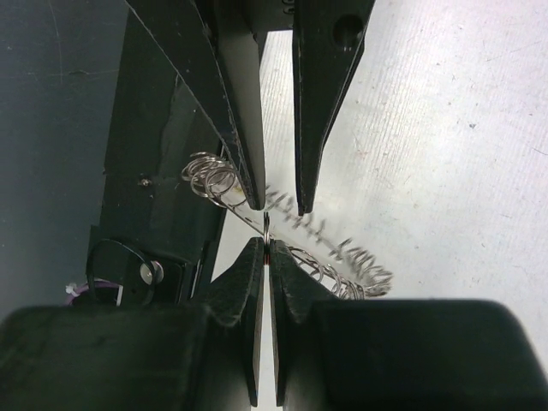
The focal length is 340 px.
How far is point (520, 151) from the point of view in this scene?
0.323 metres

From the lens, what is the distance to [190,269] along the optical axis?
0.397 metres

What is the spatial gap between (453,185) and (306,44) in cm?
30.0

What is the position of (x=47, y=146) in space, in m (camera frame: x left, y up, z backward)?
(0.275, 0.070, -0.408)

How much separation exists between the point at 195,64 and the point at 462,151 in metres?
0.314

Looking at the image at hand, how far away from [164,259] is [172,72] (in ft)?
0.695

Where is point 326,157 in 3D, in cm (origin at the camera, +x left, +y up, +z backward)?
(-5.7, 4.9, -35.5)

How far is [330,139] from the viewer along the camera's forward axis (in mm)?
351

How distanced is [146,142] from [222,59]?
314mm

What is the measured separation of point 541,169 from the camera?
32.2cm

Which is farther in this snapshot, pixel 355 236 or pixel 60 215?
pixel 60 215

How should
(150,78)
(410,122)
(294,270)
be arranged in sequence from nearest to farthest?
(294,270)
(410,122)
(150,78)

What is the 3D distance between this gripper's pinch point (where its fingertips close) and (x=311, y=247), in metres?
0.226

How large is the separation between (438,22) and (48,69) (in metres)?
0.432

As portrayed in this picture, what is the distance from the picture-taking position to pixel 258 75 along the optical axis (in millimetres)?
143

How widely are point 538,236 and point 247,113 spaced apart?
34.8 centimetres

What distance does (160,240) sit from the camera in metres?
0.398

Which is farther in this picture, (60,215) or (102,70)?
(60,215)

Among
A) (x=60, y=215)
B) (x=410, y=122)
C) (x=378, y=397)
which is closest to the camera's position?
(x=378, y=397)

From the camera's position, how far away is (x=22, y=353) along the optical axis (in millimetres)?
30

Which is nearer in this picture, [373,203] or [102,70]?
[373,203]

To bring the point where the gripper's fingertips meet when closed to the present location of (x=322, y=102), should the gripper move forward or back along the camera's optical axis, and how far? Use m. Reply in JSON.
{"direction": "back", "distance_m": 0.043}

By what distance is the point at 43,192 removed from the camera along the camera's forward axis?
417mm

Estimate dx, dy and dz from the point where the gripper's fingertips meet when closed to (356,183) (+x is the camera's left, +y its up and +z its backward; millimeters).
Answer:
(-91, 40, -204)

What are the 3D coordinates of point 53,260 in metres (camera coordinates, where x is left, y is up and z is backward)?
(0.280, -0.072, -0.427)

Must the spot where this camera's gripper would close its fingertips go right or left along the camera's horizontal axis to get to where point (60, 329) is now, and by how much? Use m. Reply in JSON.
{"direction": "left", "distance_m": 0.017}

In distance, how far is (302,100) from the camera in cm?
10.6
